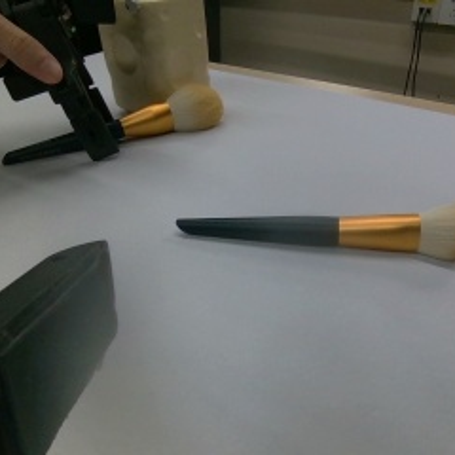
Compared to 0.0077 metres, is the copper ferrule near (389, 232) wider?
yep

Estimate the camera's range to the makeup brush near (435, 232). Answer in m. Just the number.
0.228

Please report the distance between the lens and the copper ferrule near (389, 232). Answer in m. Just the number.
0.235

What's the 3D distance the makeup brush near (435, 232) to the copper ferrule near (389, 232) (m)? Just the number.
0.024

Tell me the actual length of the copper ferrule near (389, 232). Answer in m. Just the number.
0.044

